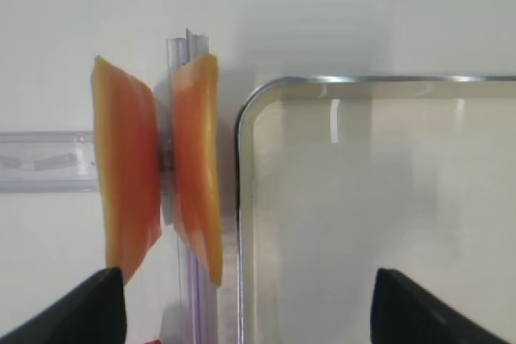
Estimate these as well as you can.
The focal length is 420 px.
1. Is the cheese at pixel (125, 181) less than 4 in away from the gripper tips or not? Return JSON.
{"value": true}
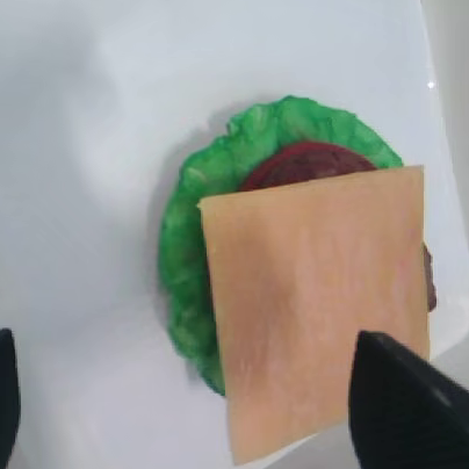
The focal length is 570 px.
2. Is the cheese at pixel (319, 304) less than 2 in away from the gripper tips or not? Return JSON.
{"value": false}
